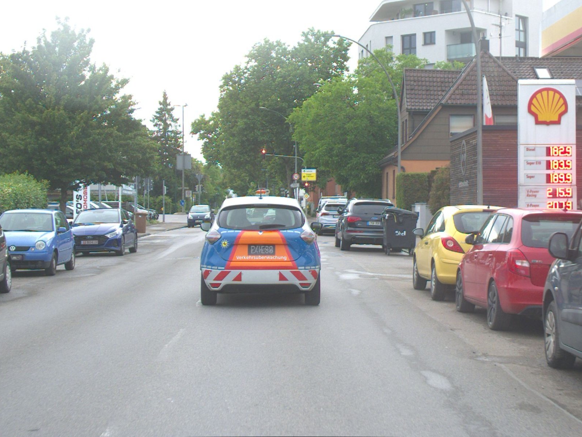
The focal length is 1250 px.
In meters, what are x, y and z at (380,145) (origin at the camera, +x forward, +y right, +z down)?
(71.97, 5.18, -4.21)

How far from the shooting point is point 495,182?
4007cm

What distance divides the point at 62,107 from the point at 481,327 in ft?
118

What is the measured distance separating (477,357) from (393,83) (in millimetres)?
61450

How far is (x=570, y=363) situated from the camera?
11043 millimetres

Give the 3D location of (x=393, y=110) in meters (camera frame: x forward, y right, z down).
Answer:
(70.54, 5.81, -6.07)

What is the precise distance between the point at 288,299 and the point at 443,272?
3580 millimetres

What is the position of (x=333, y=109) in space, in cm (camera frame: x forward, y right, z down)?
(7244, 245, -627)

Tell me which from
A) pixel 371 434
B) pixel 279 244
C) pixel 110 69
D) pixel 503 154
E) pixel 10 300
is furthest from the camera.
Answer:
pixel 110 69

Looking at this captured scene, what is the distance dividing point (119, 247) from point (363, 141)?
3609 cm

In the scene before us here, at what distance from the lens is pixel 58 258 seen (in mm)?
26777

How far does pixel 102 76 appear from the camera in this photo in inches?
2007

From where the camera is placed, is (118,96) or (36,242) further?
(118,96)

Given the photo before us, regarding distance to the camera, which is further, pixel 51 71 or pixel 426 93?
pixel 426 93

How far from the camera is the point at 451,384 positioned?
415 inches

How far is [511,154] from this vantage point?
40064mm

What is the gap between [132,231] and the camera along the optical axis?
3765 centimetres

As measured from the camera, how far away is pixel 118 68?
51.2m

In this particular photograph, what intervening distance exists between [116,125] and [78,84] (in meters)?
2.33

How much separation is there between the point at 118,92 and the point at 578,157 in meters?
21.3

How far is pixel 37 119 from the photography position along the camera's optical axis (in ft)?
164

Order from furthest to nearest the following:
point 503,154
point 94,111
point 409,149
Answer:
point 409,149 → point 94,111 → point 503,154

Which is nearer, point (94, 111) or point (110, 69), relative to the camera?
point (94, 111)
